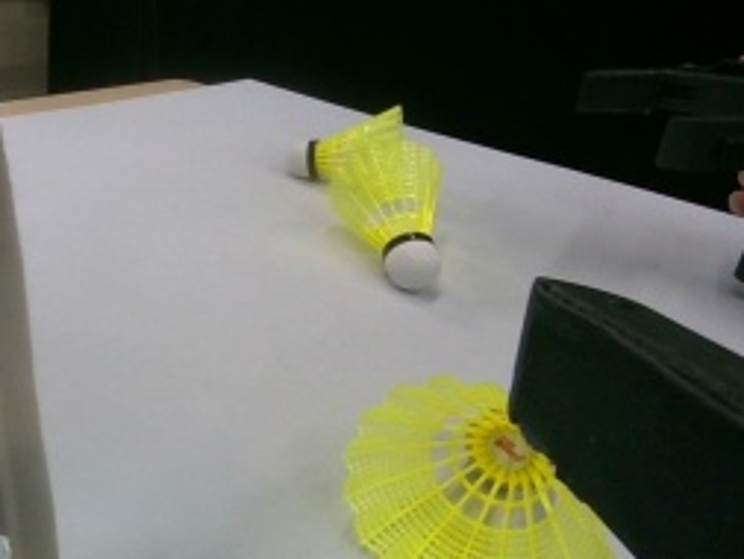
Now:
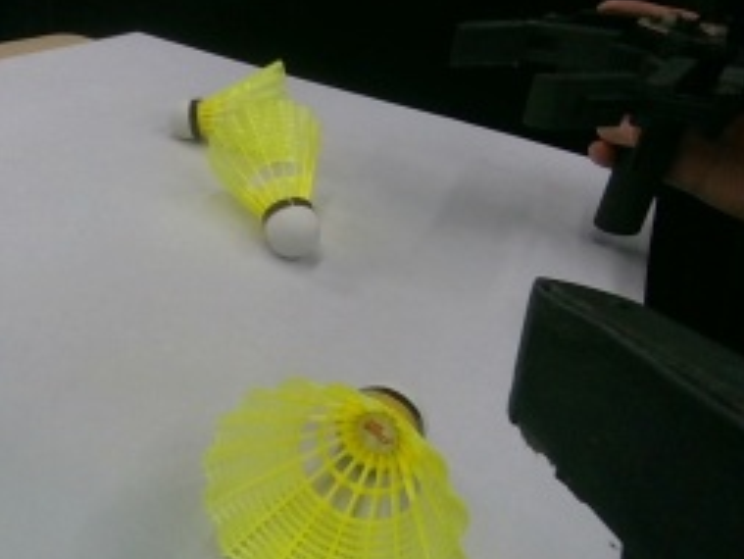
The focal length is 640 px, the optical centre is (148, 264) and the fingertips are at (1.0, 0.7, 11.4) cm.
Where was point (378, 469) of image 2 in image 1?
[509, 484]
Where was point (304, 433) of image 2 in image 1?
[438, 440]
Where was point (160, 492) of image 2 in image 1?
[296, 485]
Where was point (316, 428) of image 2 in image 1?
[448, 437]
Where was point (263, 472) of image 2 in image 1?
[399, 470]
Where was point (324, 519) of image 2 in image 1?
[457, 524]
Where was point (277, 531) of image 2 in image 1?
[411, 528]
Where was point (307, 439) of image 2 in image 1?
[440, 448]
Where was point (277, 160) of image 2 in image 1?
[399, 197]
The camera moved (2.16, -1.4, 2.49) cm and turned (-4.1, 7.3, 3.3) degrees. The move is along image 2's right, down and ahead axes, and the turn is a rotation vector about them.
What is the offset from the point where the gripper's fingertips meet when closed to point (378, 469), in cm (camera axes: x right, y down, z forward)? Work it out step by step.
In image 1: (509, 484)
Lens distortion: small
Without the rotation = (509, 484) rotated by (4.1, -7.3, -3.3) degrees = (412, 405)
Disparity in y = 405 - 469 = -64 px
Pixels from centre = 405 - 264 = 141 px
Depth = (focal length * move down - pixels from centre * move ahead) / disparity = (640 * (-1.4) - 141 * 2.49) / (-64) = (-896 - 351.09) / (-64) = -1247.09 / (-64) = 19.5 cm
Right of the camera = (x - centre x) * depth / focal length = (378 - 148) * 19.5 / 640 = 7.0 cm
Down from the camera = (y - centre y) * depth / focal length = (469 - 264) * 19.5 / 640 = 6.2 cm
Offset = (right, down, depth) - fingertips = (7.0, 6.2, 19.5) - (1.0, 0.7, 11.4) = (6.0, 5.5, 8.1) cm
Between the fingers? no
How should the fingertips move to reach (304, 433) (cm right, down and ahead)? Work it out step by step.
In image 1: (438, 440)
Lens distortion: small
Without the rotation = (438, 440) rotated by (4.1, -7.3, -3.3) degrees = (349, 371)
Disparity in y = 371 - 433 = -62 px
Pixels from centre = 371 - 264 = 107 px
Depth = (focal length * move down - pixels from centre * move ahead) / disparity = (640 * (-1.4) - 107 * 2.49) / (-62) = (-896 - 266.43) / (-62) = -1162.43 / (-62) = 18.7 cm
Right of the camera = (x - centre x) * depth / focal length = (304 - 148) * 18.7 / 640 = 4.6 cm
Down from the camera = (y - centre y) * depth / focal length = (433 - 264) * 18.7 / 640 = 4.9 cm
Offset = (right, down, depth) - fingertips = (4.6, 4.9, 18.7) - (1.0, 0.7, 11.4) = (3.6, 4.2, 7.3) cm
Between the fingers? no
